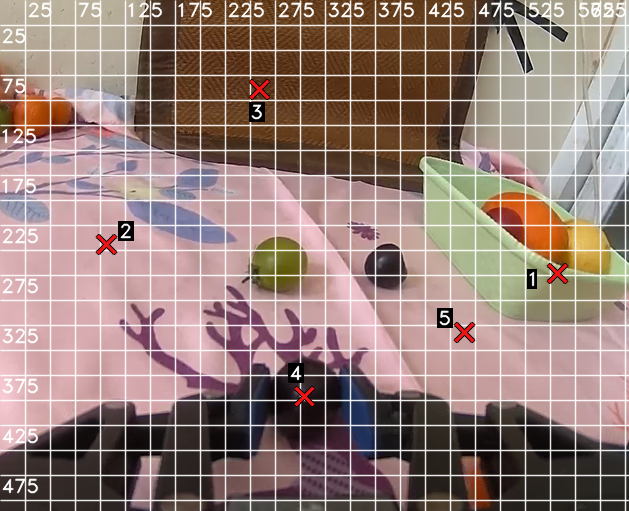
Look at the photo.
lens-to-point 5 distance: 9.5 in
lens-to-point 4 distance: 5.1 in
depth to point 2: 8.4 in
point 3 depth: 16.9 in
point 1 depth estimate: 9.2 in
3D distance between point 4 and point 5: 5.7 in
